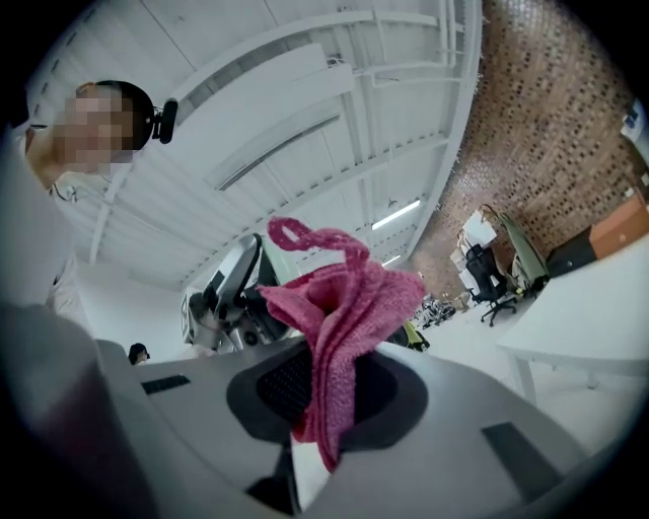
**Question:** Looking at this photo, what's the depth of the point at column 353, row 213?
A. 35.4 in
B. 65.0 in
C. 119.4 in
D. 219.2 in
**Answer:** C.

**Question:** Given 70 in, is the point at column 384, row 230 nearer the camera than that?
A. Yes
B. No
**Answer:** B.

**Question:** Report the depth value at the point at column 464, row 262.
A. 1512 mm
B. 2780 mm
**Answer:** B.

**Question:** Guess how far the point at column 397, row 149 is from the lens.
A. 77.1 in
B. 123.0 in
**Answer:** A.

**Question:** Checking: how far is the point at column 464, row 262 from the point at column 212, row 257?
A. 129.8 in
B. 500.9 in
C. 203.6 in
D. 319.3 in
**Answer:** C.

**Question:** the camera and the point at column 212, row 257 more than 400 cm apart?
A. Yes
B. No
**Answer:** B.

